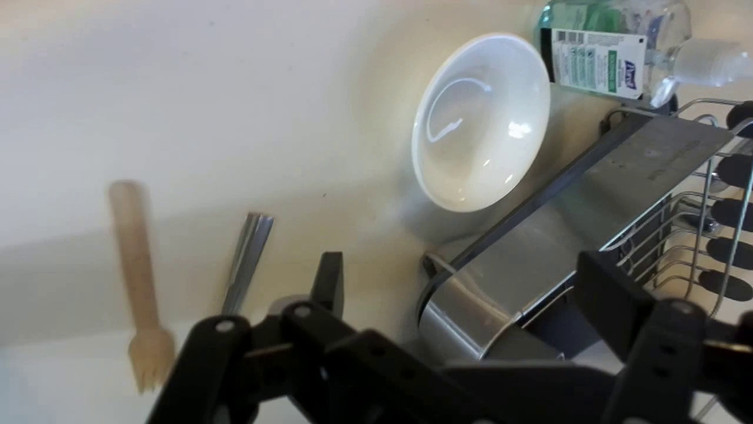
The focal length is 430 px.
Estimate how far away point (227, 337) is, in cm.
10.2
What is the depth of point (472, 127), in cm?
36.5
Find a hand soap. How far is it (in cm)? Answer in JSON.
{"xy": [618, 47], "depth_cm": 30.4}
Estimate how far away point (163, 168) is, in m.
0.254
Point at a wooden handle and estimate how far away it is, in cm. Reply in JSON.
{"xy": [126, 204], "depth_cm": 25.2}
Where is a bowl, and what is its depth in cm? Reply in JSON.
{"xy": [482, 115], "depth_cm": 36.7}
